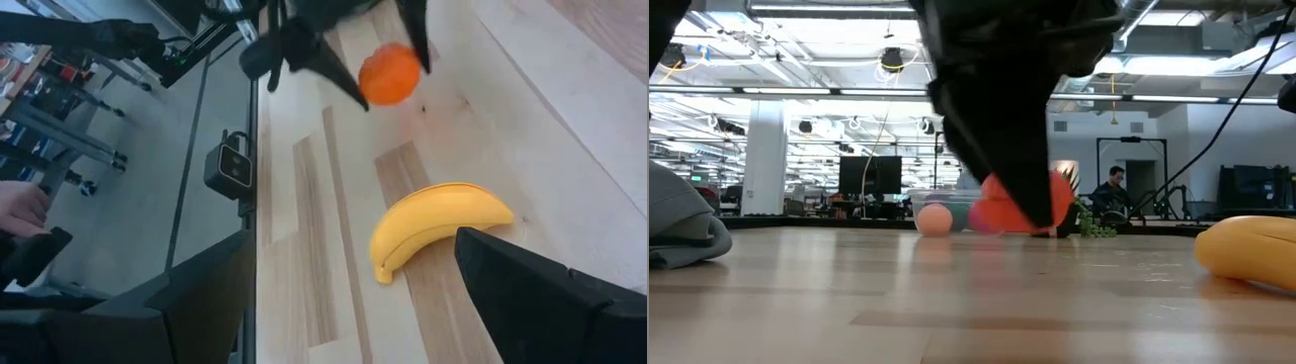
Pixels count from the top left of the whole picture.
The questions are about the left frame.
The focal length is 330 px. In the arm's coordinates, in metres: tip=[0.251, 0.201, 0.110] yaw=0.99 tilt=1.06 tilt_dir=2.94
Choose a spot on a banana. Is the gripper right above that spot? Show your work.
Banana: at (436, 228)
Going straight down, the gripper lands at: (458, 312)
Offset right in the picture ≈ 0.003 m
Offset up in the picture ≈ 0.047 m
Picture right, in the arm's axes = (cos(yaw), sin(yaw)) = (cos(0.99), sin(0.99)) = (0.549, 0.836)
Picture up, in the arm's axes = (-sin(yaw), cos(yaw)) = (-0.836, 0.549)
Move = offset right × picture right + offset up × picture up = 0.003 × (0.549, 0.836) + 0.047 × (-0.836, 0.549) = (-0.038, 0.028) m
Target = tip + move = (0.251, 0.201) + (-0.038, 0.028) = (0.213, 0.229) m
Distance to move = √((-0.038)² + 0.028²) = 0.047 m
Lined up (within 0.02 m)? 0.047 ≥ 0.02, so no
